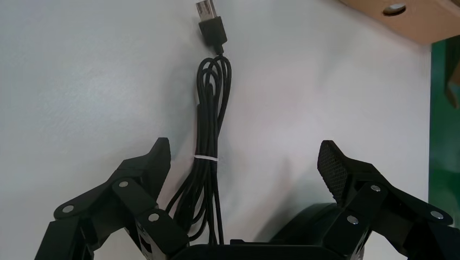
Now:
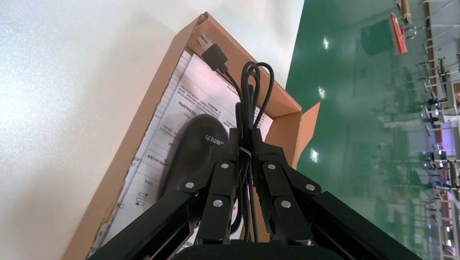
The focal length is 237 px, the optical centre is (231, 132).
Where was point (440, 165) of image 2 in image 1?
out of view
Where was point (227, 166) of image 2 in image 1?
on the gripper
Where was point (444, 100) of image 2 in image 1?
out of view
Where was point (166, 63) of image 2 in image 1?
out of view
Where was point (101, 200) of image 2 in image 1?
out of view
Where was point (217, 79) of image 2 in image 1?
out of view
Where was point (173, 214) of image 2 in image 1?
on the gripper
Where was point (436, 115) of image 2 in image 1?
out of view
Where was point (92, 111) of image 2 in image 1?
out of view
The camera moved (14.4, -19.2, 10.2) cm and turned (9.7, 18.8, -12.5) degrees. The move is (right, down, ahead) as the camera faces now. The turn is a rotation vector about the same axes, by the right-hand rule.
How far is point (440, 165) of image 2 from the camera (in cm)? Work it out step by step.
In image 1: out of view, so can't triangulate
Depth ≈ 414.6 cm
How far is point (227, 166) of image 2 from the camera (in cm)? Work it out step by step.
In image 1: it moves with the camera, so can't triangulate
Depth ≈ 11.5 cm
